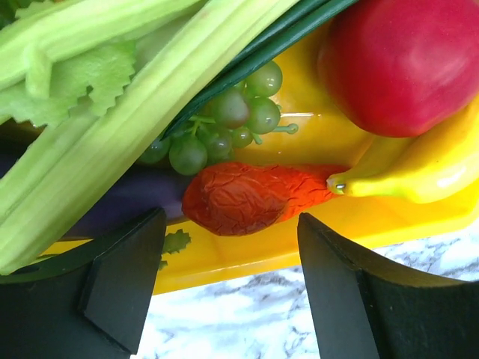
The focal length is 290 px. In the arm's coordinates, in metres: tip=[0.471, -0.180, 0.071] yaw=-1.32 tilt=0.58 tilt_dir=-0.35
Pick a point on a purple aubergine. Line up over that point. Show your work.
Purple aubergine: pixel (145, 188)
Spot straight below the gripper: (229, 219)
Offset right in the picture: about -0.038 m
Offset up in the picture: about 0.021 m
Picture right, in the arm's axes = (cos(yaw), sin(yaw)) = (cos(-1.32), sin(-1.32)) = (0.248, -0.969)
Picture up, in the arm's axes = (-sin(yaw), cos(yaw)) = (0.969, 0.248)
Move = offset right * picture right + offset up * picture up = -0.038 * (0.248, -0.969) + 0.021 * (0.969, 0.248) = (0.011, 0.042) m
Target = tip + move = (0.471, -0.180) + (0.011, 0.042) = (0.482, -0.138) m
Length of the move = sqrt(0.011^2 + 0.042^2) = 0.043 m
Lined up before the move (within 0.02 m)? 0.043 >= 0.02, so no
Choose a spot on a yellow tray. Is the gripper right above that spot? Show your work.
Yellow tray: pixel (205, 263)
Spot straight below the gripper: (229, 219)
Offset right in the picture: about -0.016 m
Offset up in the picture: about -0.017 m
Picture right, in the arm's axes = (cos(yaw), sin(yaw)) = (cos(-1.32), sin(-1.32)) = (0.248, -0.969)
Picture up, in the arm's axes = (-sin(yaw), cos(yaw)) = (0.969, 0.248)
Move = offset right * picture right + offset up * picture up = -0.016 * (0.248, -0.969) + (-0.017) * (0.969, 0.248) = (-0.020, 0.011) m
Target = tip + move = (0.471, -0.180) + (-0.020, 0.011) = (0.451, -0.169) m
Length of the move = sqrt((-0.020)^2 + 0.011^2) = 0.023 m
Lined up (within 0.02 m)? 0.023 >= 0.02, so no
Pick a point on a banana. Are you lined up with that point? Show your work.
Banana: pixel (438, 164)
Spot straight below the gripper: (229, 219)
Offset right in the picture: about 0.095 m
Offset up in the picture: about 0.028 m
Picture right, in the arm's axes = (cos(yaw), sin(yaw)) = (cos(-1.32), sin(-1.32)) = (0.248, -0.969)
Picture up, in the arm's axes = (-sin(yaw), cos(yaw)) = (0.969, 0.248)
Move = offset right * picture right + offset up * picture up = 0.095 * (0.248, -0.969) + 0.028 * (0.969, 0.248) = (0.051, -0.085) m
Target = tip + move = (0.471, -0.180) + (0.051, -0.085) = (0.522, -0.265) m
Length of the move = sqrt(0.051^2 + (-0.085)^2) = 0.099 m
Lined up (within 0.02 m)? 0.099 >= 0.02, so no
